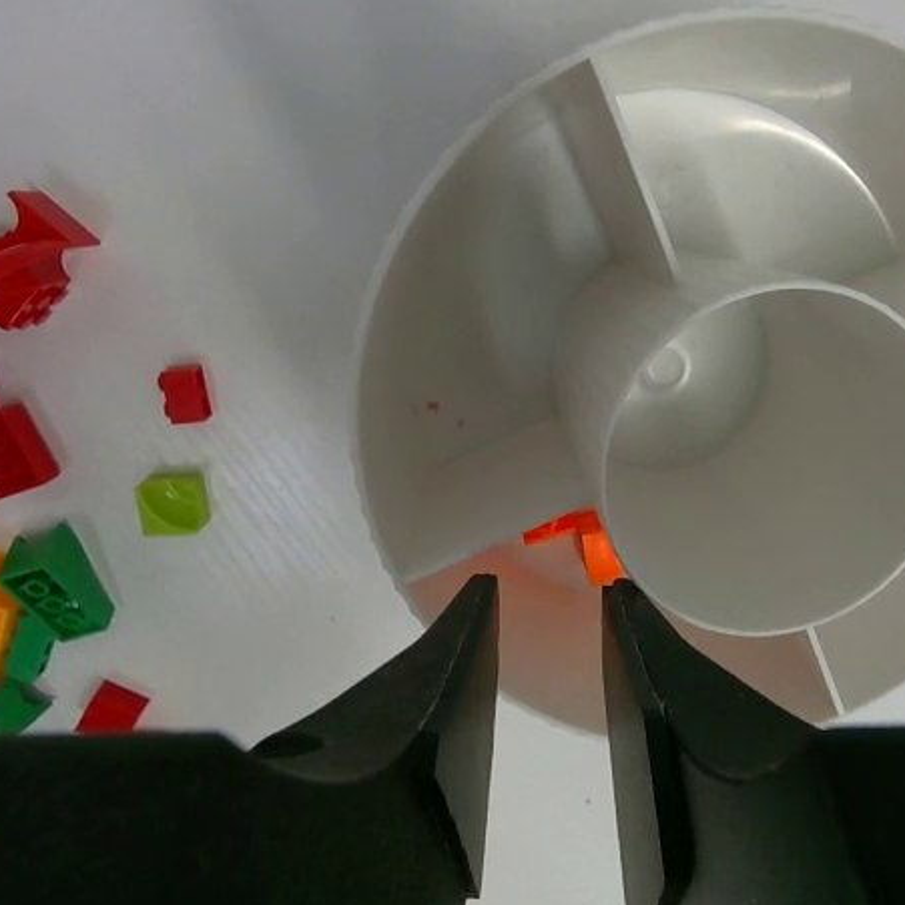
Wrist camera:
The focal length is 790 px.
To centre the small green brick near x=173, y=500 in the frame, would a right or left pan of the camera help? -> Left
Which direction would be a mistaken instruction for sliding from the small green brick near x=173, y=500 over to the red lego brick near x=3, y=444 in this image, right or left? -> Right
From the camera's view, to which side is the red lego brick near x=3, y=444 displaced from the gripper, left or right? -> Left
